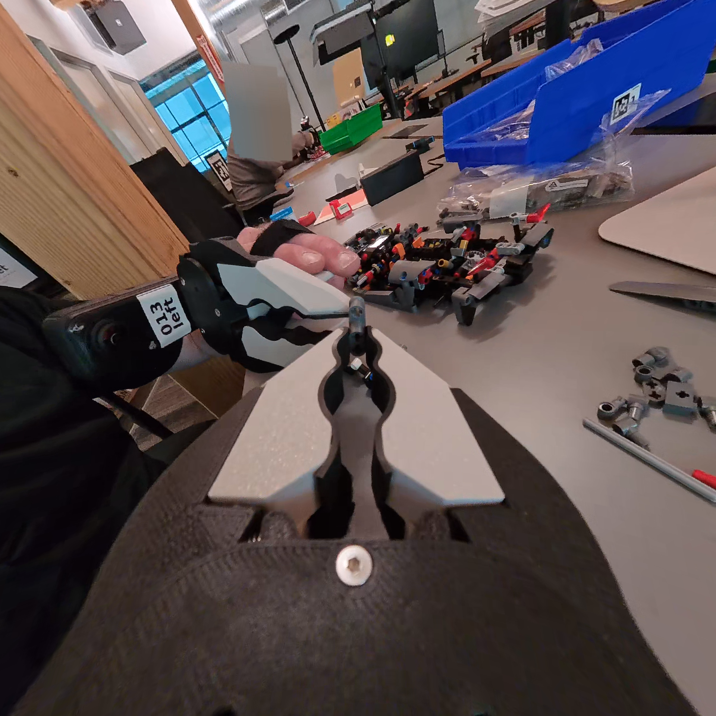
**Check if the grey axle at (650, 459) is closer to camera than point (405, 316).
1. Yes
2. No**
1

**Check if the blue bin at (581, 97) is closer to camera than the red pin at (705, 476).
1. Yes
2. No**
2

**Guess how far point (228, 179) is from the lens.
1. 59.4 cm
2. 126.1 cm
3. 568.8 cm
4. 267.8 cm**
4

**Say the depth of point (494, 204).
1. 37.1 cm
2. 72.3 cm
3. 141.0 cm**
1

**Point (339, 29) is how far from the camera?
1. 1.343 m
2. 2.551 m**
1

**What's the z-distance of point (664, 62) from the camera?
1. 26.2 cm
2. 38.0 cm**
2

